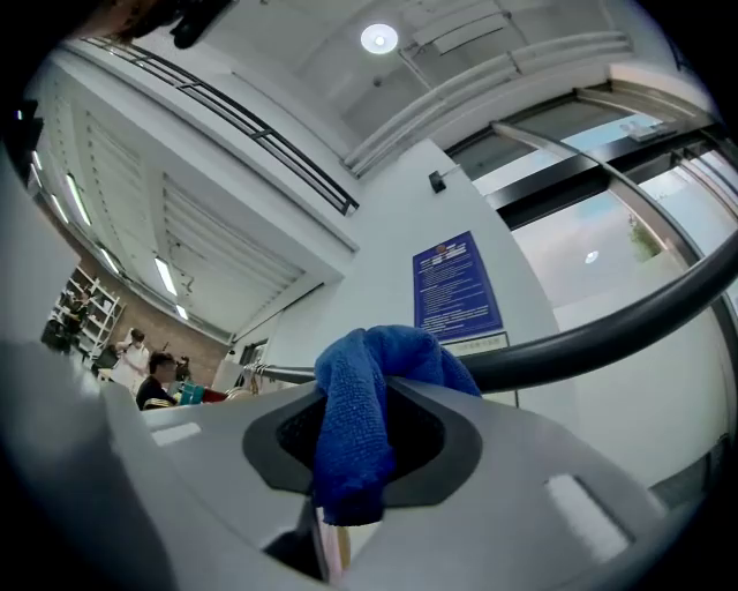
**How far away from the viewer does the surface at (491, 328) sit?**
0.431 meters

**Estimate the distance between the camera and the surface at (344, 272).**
1.299 meters

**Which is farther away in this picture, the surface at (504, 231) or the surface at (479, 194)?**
the surface at (479, 194)

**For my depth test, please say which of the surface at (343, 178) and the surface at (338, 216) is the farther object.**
the surface at (343, 178)

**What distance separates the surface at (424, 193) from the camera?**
1.087 meters

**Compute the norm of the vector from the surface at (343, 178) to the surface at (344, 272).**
1.948 meters

